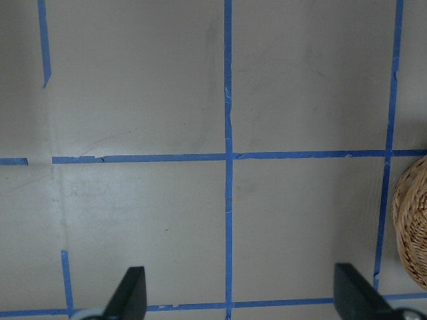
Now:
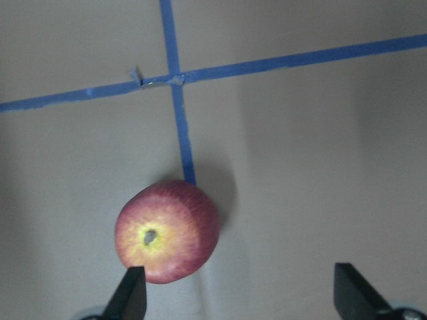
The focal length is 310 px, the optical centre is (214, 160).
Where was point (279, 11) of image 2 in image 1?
out of view
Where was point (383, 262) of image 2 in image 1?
[166, 116]
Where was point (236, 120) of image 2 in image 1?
[78, 11]
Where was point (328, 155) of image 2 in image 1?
[136, 43]
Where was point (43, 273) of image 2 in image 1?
out of view
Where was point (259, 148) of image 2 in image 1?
[92, 32]
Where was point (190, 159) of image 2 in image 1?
[46, 34]
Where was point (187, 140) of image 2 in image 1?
[45, 21]
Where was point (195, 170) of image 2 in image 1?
[49, 42]
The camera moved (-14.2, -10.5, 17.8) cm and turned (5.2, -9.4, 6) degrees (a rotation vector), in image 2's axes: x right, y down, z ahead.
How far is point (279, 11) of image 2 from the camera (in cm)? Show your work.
In image 1: out of view, so can't triangulate
Depth ≈ 25.2 cm
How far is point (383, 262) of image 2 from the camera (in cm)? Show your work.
In image 1: (166, 116)
Lens distortion: small
Corrected for the turn = (166, 116) rotated by (-5.2, 9.4, -6) degrees = (215, 147)
Shift in x = 215 - 383 = -168 px
Pixels from centre = 215 - 214 = 1 px
Depth = (focal length * move right - pixels from centre * move ahead) / shift = (310 * (-14.2) - 1 * 17.8) / (-168) = (-4402 - 17.8) / (-168) = -4419.8 / (-168) = 26.3 cm
